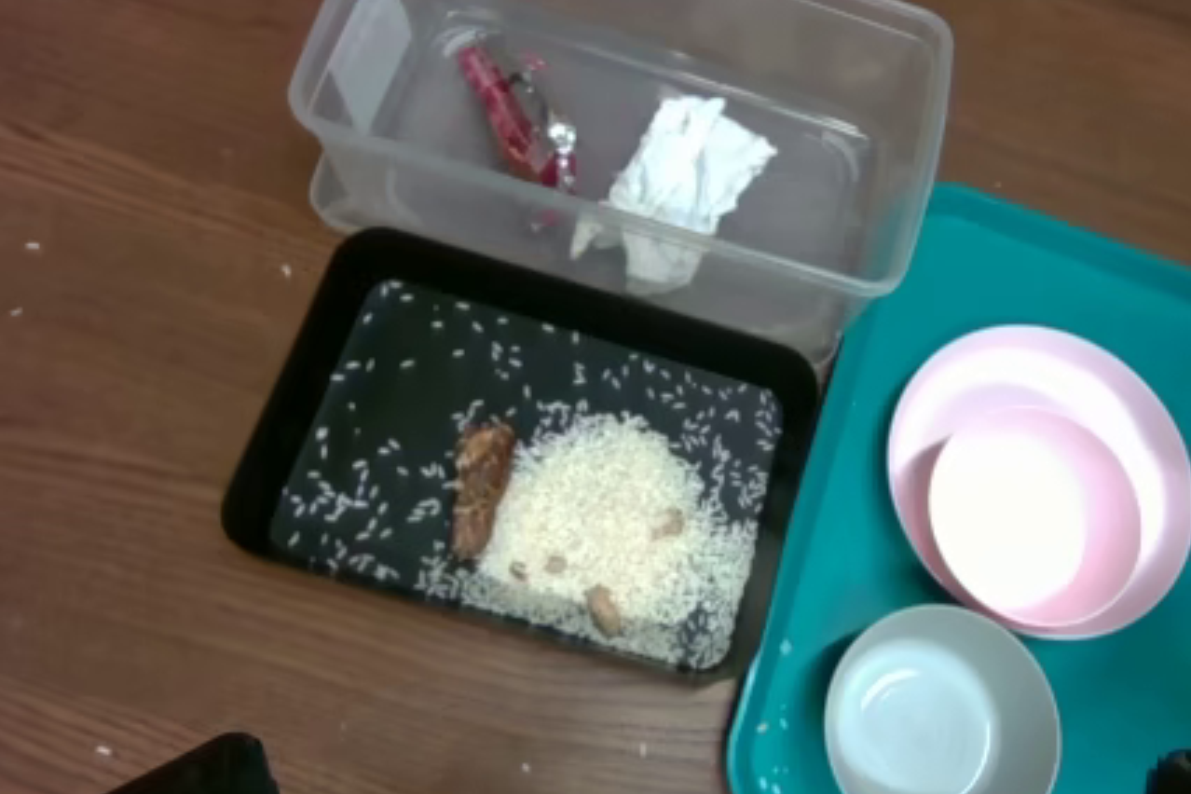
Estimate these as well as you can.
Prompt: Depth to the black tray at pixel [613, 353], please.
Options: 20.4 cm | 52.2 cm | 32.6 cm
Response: 52.2 cm

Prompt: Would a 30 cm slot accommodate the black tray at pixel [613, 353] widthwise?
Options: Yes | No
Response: Yes

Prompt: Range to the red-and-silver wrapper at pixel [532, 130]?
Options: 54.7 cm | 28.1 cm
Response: 54.7 cm

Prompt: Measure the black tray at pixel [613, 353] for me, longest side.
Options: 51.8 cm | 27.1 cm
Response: 27.1 cm

